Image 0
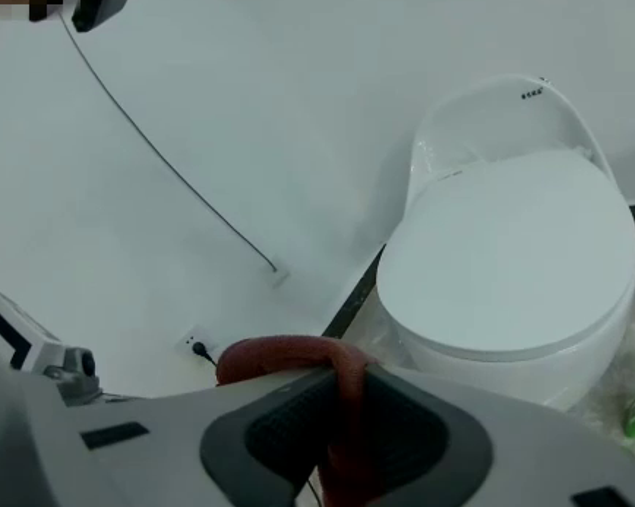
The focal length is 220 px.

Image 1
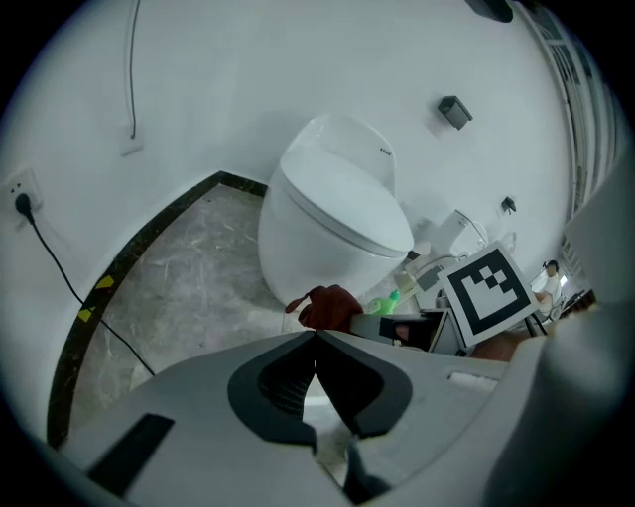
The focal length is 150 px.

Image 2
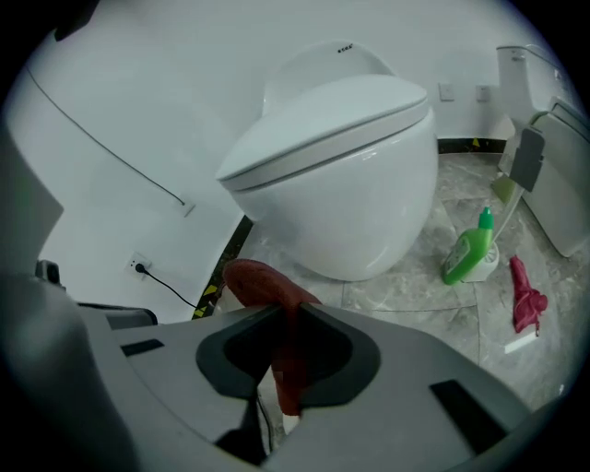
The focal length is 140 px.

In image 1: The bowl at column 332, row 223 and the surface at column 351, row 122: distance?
51.6 centimetres
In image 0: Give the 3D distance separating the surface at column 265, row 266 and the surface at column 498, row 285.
68.0 centimetres
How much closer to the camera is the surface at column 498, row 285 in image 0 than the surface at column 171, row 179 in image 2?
33.1 centimetres
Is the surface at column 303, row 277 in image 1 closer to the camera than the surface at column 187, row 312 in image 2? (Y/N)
Y
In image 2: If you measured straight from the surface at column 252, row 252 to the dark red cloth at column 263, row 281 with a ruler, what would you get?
66.3 centimetres
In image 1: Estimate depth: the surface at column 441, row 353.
8.2 centimetres
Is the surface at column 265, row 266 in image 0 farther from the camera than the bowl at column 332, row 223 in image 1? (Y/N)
Y
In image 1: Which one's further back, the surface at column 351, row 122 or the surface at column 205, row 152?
the surface at column 205, row 152
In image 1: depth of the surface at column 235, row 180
84.5 centimetres
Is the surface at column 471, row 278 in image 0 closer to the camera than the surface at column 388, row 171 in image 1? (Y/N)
Y
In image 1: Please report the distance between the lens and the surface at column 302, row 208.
21.1 centimetres
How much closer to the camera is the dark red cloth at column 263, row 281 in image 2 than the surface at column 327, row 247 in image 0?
81.6 centimetres
